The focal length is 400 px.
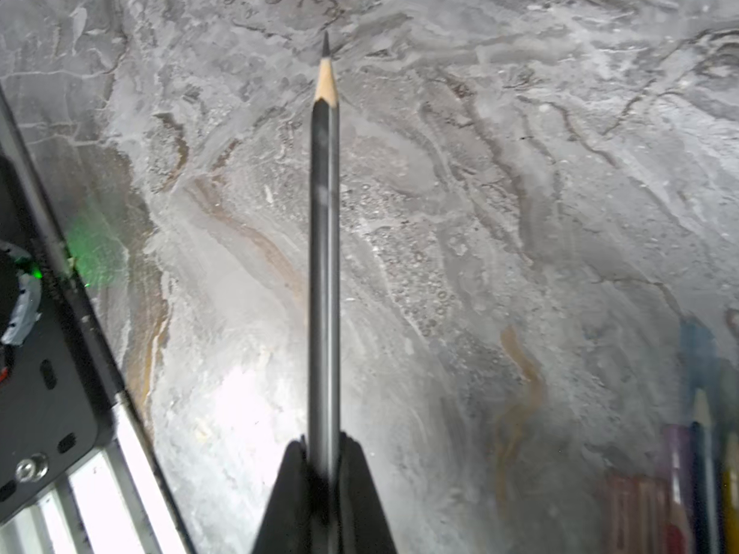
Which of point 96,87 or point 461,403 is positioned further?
point 96,87

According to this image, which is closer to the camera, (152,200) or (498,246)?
(498,246)

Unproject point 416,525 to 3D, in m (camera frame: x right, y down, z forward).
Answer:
(0.018, 0.096, 0.182)

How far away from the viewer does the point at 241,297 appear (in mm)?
210

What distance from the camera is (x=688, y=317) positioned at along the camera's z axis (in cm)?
19.1

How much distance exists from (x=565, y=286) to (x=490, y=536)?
105 mm

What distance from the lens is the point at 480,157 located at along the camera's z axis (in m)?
0.215

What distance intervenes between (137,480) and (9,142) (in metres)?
0.226

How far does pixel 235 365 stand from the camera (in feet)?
0.667

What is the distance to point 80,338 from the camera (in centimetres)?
20.9

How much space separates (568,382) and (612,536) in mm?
54

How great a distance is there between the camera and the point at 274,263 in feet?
0.697

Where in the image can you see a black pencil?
(325, 260)

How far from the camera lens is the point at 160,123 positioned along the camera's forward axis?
0.239m

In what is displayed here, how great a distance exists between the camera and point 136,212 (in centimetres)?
22.7

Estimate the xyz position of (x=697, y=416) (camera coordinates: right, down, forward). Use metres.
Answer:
(0.132, 0.051, 0.182)

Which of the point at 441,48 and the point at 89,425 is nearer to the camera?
the point at 89,425

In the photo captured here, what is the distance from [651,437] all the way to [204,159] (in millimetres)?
253
